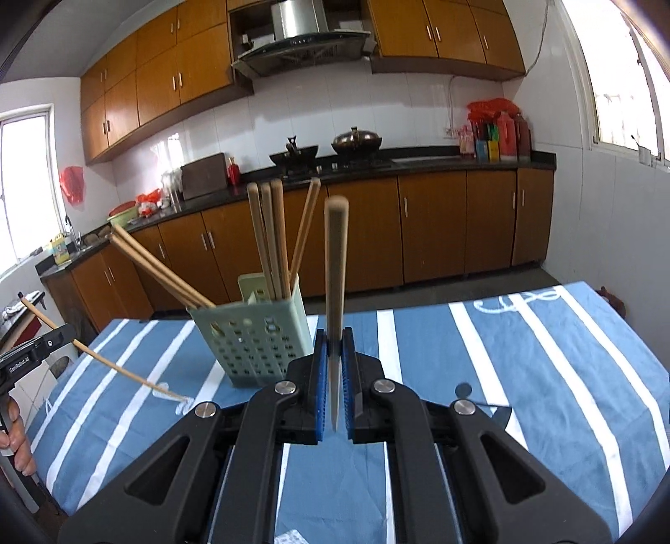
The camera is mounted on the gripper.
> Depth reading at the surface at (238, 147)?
roughly 1.72m
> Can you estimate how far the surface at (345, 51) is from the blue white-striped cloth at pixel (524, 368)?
roughly 1.86m
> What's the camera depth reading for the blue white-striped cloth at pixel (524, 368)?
roughly 0.27m
